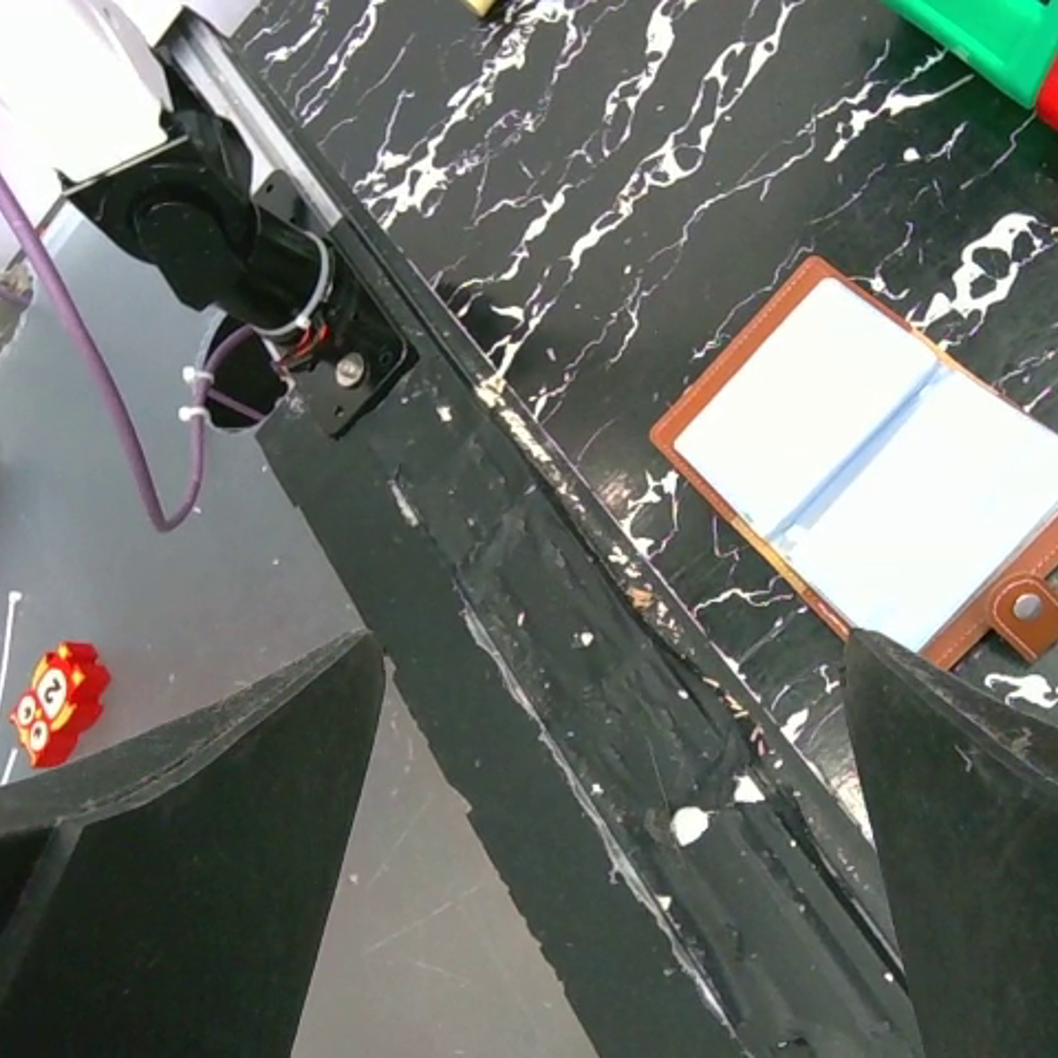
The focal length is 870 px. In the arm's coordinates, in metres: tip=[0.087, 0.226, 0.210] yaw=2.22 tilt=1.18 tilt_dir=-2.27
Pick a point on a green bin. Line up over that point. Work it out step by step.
Green bin: pixel (1006, 38)
Where the gripper would land: (869, 713)
Offset right in the picture ≈ 0.076 m
Offset up in the picture ≈ 0.234 m
Picture right, in the arm's axes = (cos(yaw), sin(yaw)) = (cos(2.22), sin(2.22)) = (-0.605, 0.797)
Picture up, in the arm's axes = (-sin(yaw), cos(yaw)) = (-0.797, -0.605)
Move = offset right · picture right + offset up · picture up = 0.076 · (-0.605, 0.797) + 0.234 · (-0.797, -0.605) = (-0.232, -0.081) m
Goal = tip + move = (0.087, 0.226) + (-0.232, -0.081) = (-0.145, 0.145) m
Length of the move = √((-0.232)² + (-0.081)²) = 0.246 m
Lined up before moving (within 0.02 m)? 0.246 ≥ 0.02, so no
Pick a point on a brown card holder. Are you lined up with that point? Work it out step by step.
Brown card holder: pixel (1021, 607)
Where the gripper would land: (869, 713)
Offset right in the picture ≈ 0.057 m
Offset up in the picture ≈ 0.031 m
Picture right, in the arm's axes = (cos(yaw), sin(yaw)) = (cos(2.22), sin(2.22)) = (-0.605, 0.797)
Picture up, in the arm's axes = (-sin(yaw), cos(yaw)) = (-0.797, -0.605)
Move = offset right · picture right + offset up · picture up = 0.057 · (-0.605, 0.797) + 0.031 · (-0.797, -0.605) = (-0.059, 0.027) m
Goal = tip + move = (0.087, 0.226) + (-0.059, 0.027) = (0.028, 0.253) m
Length of the move = √((-0.059)² + 0.027²) = 0.065 m
Lined up (within 0.02 m)? 0.065 ≥ 0.02, so no
